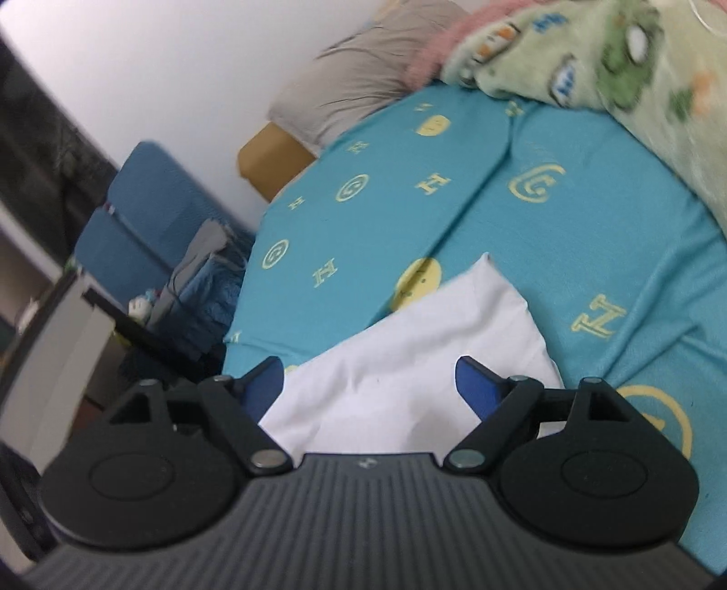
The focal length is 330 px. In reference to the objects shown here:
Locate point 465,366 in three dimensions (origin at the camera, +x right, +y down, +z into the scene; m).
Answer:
(0.037, 0.034, 0.125)

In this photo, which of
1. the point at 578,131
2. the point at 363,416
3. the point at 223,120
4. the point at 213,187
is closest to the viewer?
the point at 363,416

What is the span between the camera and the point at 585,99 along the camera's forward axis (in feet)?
1.09

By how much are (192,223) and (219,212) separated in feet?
0.41

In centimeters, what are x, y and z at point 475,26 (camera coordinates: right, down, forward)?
(21.3, -51.0, 51.4)

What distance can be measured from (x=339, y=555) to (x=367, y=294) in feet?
1.16

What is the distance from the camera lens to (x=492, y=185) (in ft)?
1.30

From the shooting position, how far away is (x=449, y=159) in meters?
0.49

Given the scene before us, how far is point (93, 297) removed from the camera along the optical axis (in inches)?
25.16

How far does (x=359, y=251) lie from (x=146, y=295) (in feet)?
4.06

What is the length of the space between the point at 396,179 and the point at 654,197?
0.39 metres

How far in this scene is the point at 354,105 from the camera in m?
0.85

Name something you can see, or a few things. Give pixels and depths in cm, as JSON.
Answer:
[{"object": "blue chair", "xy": [136, 218], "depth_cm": 115.8}]

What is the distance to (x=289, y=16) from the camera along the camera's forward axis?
0.85 meters

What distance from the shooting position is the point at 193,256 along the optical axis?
113.5 centimetres

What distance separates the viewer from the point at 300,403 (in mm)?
278

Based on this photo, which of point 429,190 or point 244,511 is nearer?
point 244,511

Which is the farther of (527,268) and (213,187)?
(213,187)
